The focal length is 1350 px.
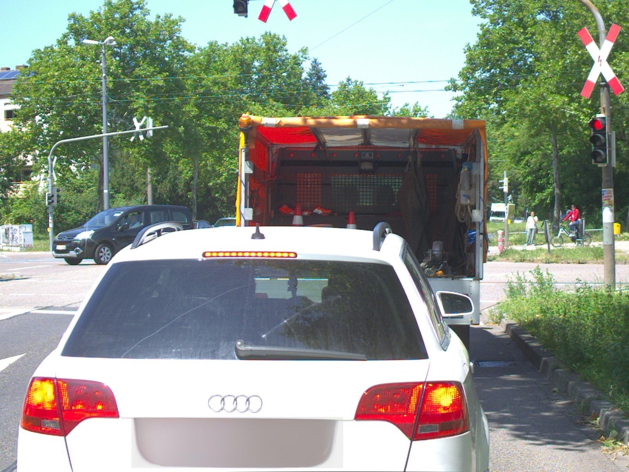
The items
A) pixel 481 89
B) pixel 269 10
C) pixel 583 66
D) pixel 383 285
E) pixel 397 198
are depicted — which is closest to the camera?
pixel 383 285

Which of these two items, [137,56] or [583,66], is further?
[137,56]

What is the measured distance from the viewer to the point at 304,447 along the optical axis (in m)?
4.42

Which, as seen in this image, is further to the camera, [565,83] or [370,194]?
[565,83]

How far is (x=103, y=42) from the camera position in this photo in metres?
72.3

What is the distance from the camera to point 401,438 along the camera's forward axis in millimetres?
4552

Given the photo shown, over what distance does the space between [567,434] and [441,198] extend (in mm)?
5733

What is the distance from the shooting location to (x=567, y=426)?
9593mm

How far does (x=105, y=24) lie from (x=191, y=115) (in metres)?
7.45

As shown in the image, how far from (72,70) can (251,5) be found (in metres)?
48.8

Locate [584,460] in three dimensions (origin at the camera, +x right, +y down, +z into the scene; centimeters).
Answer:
(169, 139, 838)

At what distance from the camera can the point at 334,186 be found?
1510cm

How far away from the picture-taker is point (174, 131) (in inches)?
3126

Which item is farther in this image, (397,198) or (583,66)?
(583,66)

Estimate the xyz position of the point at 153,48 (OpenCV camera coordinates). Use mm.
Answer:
(-9091, -10508, 76087)

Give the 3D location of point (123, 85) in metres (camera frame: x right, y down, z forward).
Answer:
(-10.58, -8.29, 74.67)

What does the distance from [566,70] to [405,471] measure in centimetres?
6104

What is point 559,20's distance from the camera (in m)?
69.2

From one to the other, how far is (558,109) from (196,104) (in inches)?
988

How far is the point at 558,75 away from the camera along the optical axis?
212 ft

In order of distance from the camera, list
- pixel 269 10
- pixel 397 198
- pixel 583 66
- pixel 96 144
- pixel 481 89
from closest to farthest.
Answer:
pixel 397 198, pixel 269 10, pixel 583 66, pixel 481 89, pixel 96 144

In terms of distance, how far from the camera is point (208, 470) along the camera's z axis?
4.34 meters

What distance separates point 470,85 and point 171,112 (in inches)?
686
